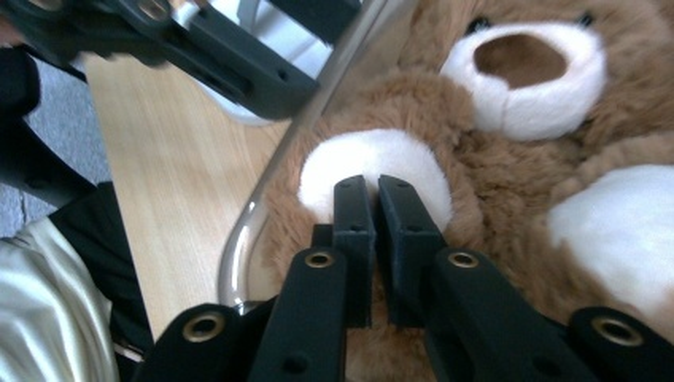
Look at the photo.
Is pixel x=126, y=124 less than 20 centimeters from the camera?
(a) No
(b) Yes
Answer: a
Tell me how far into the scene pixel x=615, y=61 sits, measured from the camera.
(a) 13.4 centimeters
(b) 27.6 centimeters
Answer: a
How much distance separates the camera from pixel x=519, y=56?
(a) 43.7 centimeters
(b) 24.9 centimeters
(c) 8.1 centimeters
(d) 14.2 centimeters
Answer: d
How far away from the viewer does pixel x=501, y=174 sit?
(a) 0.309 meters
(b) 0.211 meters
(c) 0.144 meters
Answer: c
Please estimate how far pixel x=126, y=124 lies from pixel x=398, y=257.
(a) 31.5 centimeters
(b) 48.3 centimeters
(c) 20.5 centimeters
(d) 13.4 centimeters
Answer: a
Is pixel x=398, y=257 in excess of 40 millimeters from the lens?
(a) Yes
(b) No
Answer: a
